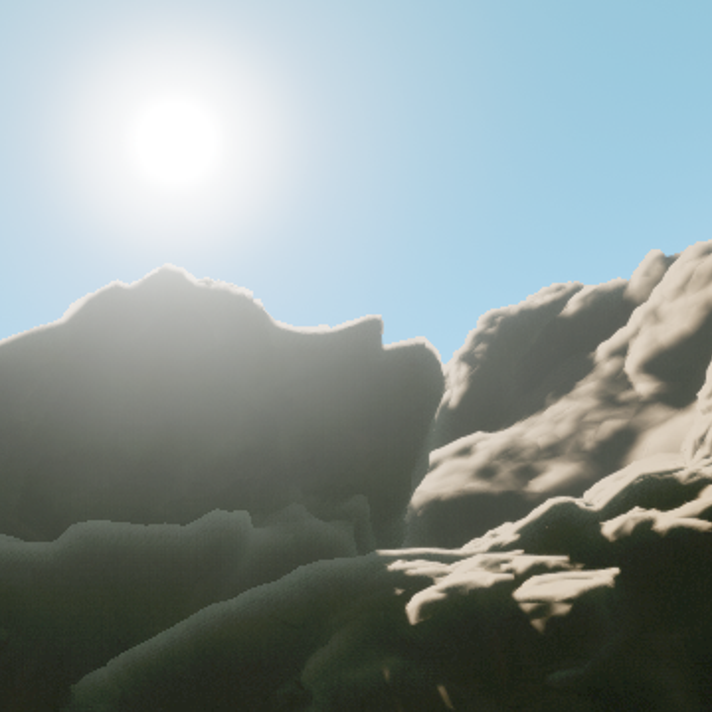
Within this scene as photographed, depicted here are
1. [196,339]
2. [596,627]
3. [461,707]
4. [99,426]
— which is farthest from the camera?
[196,339]

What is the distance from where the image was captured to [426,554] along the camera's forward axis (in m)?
17.8

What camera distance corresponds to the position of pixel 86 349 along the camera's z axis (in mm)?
38446

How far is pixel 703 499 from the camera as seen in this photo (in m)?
15.7

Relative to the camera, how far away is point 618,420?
268 ft

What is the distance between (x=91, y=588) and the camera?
1957 centimetres

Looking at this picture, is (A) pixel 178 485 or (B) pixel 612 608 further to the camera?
(A) pixel 178 485

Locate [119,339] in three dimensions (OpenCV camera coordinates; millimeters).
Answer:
(-15419, -1017, 39645)

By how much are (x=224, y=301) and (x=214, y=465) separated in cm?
1270

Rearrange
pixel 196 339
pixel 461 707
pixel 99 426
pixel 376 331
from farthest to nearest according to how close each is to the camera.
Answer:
1. pixel 376 331
2. pixel 196 339
3. pixel 99 426
4. pixel 461 707

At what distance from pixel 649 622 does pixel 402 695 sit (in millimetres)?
6295

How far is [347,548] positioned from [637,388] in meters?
62.3

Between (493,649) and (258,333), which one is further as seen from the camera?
(258,333)

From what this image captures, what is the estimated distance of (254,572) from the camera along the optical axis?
86.0ft

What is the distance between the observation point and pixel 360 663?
13.0 m

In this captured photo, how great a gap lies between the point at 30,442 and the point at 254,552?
16.3 metres

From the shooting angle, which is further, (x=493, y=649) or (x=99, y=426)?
(x=99, y=426)

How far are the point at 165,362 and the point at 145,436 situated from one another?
15.4ft

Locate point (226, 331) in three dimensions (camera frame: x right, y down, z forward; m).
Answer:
(-9.28, -1.60, 43.99)

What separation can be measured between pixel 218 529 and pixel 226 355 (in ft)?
62.1

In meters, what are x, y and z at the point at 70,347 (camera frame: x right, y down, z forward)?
(-18.35, -0.53, 38.66)

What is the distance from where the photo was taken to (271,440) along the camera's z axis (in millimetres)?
41811

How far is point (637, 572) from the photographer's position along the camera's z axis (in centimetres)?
1522
